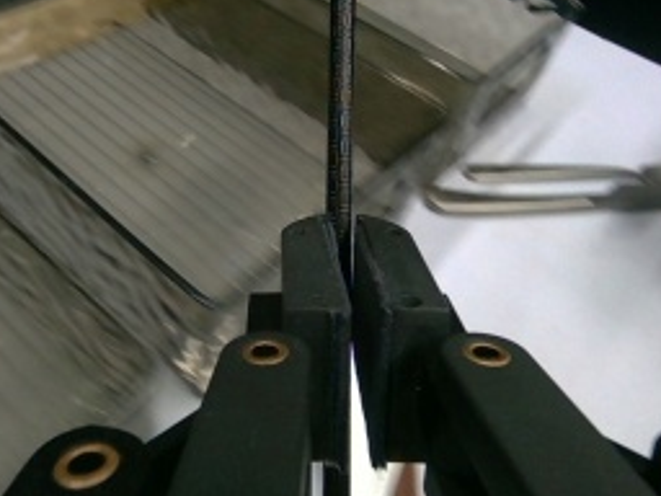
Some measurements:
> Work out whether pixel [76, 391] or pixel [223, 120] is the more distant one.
Pixel [223, 120]
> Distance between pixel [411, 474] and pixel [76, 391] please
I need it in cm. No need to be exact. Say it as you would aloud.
Fourteen centimetres
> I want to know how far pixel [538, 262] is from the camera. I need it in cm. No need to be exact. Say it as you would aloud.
Thirty-two centimetres
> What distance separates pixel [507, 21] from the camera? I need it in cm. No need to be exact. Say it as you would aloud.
Forty centimetres
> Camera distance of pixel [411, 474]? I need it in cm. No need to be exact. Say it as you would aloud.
Twenty-three centimetres
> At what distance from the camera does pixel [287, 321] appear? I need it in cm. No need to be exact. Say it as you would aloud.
Eight centimetres
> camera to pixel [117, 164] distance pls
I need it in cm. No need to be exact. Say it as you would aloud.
Thirty centimetres
